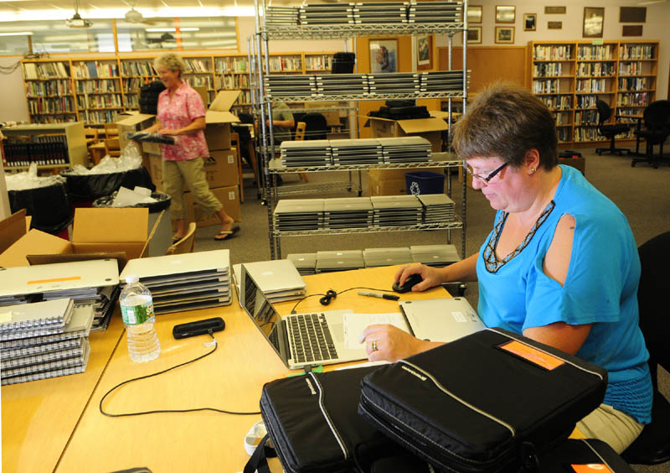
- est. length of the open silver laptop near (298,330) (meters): 0.34
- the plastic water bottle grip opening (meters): 0.08
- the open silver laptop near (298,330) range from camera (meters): 1.94
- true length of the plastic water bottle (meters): 0.21
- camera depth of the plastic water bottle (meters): 1.87
